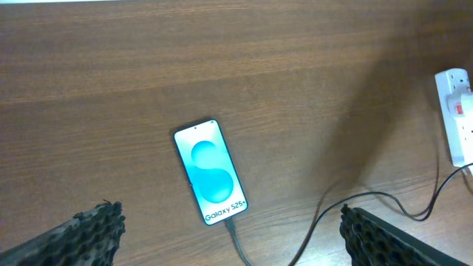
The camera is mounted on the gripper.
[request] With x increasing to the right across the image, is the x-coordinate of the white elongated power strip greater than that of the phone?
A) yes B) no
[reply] A
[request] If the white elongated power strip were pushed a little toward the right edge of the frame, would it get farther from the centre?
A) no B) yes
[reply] B
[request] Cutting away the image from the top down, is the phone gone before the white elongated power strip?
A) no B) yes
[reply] A
